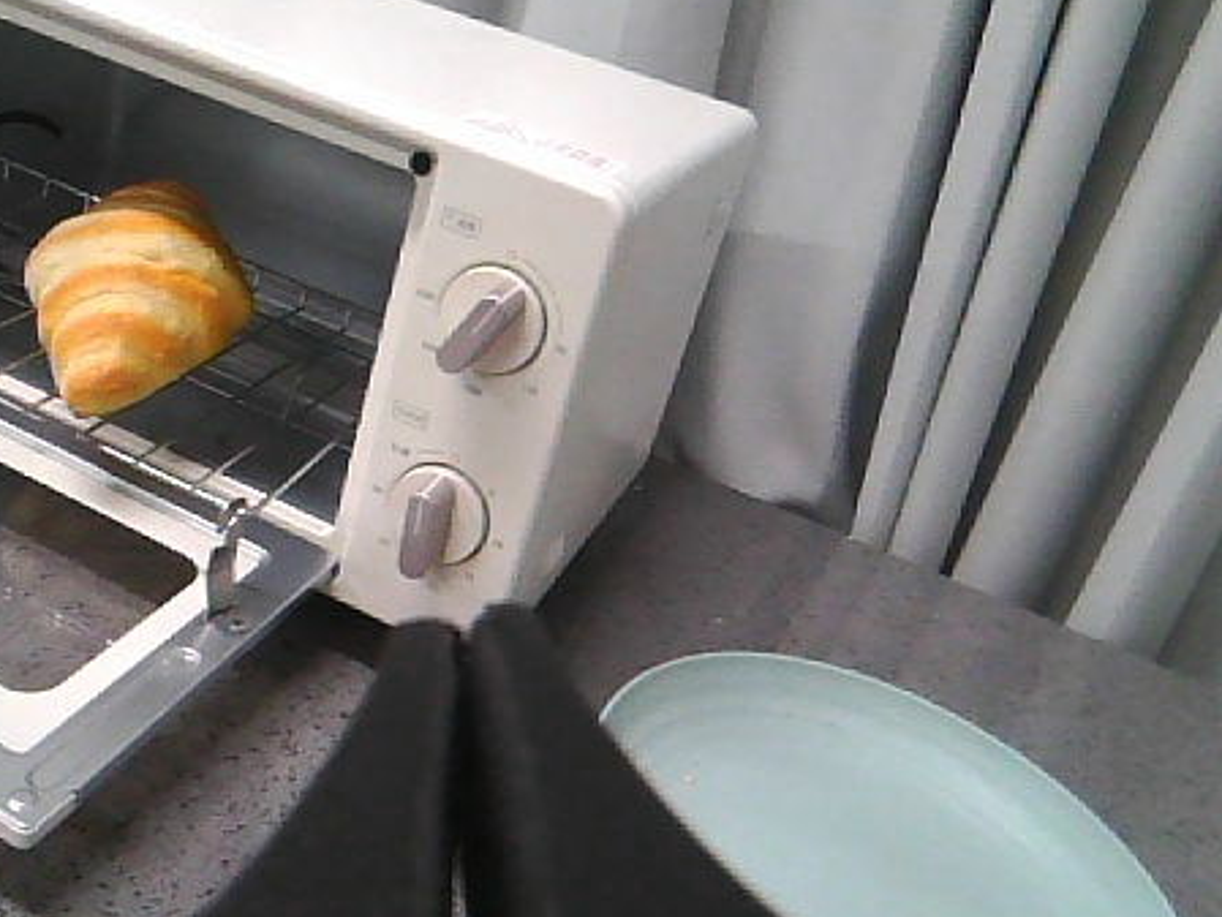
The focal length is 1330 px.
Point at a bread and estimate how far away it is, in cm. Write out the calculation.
Position in the image: (140, 295)
Endpoints: (42, 346), (223, 241)
Size in the image = √((223 − 42)² + (346 − 241)²) = 209 px
Actual size ≈ 8.0 cm
Distance from the camera = focal length × actual size ÷ size in the image = 1330 × 8.0 ÷ 209 = 50.9 cm
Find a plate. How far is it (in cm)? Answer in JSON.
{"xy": [896, 842], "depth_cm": 48.2}
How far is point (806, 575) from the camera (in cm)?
65.5
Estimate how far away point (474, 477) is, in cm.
45.7
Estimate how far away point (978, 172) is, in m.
0.642
